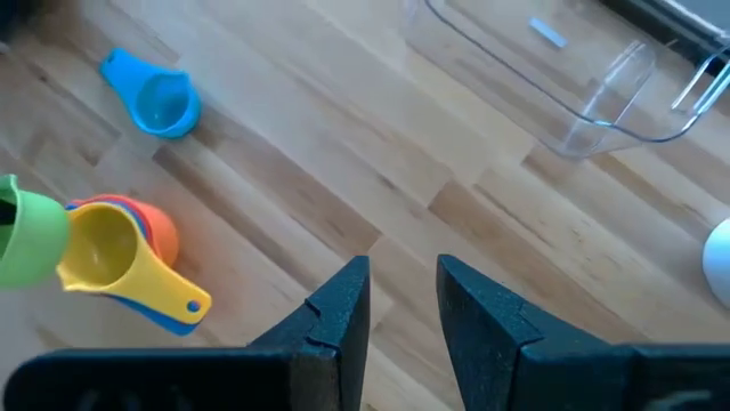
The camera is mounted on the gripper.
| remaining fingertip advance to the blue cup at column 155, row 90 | 28.1 cm |
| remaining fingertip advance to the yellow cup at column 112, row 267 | 19.0 cm |
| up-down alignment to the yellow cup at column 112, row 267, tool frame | 11.0 cm down |
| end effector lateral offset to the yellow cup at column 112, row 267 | 24.2 cm to the left |
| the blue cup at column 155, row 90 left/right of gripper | left |
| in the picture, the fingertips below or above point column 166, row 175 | below |
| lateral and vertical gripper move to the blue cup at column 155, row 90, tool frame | 22.4 cm to the left / 3.6 cm up |
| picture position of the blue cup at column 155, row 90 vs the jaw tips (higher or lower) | higher |
